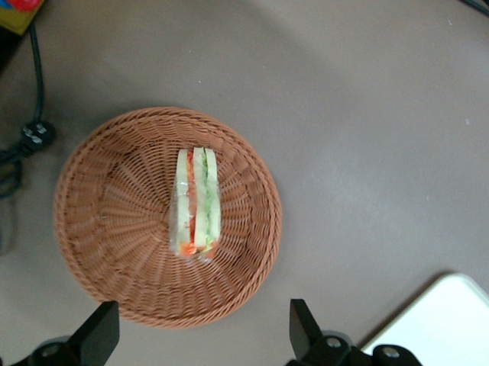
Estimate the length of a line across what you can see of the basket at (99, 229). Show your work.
Real size ≈ 28.8 cm
Edge pixels: (71, 156), (265, 278)
Apparent size = √((265 − 71)² + (278 − 156)²) = 229 px
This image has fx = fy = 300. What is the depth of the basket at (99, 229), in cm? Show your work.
Depth = focal length × real size ÷ apparent size = 300 × 28.8 ÷ 229 = 37.7 cm
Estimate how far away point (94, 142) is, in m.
0.36
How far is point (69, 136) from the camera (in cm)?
40.9
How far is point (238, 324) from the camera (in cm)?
45.2
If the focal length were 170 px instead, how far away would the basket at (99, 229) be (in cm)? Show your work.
Depth = focal length × real size ÷ apparent size = 170 × 28.8 ÷ 229 = 21.4 cm
